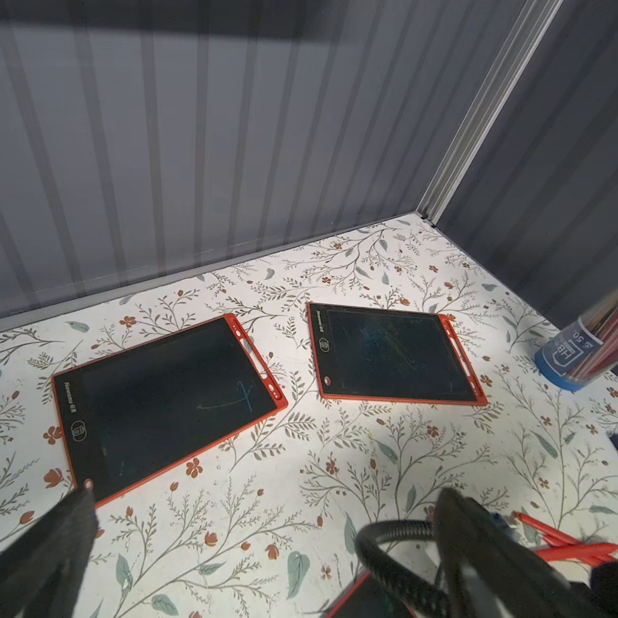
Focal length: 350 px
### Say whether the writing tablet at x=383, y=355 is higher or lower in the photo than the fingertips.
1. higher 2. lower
1

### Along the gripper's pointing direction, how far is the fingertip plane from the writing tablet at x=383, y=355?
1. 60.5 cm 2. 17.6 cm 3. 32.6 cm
3

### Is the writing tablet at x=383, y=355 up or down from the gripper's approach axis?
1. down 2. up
1

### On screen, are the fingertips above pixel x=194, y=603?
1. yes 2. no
1

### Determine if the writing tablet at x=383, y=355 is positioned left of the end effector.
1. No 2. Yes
1

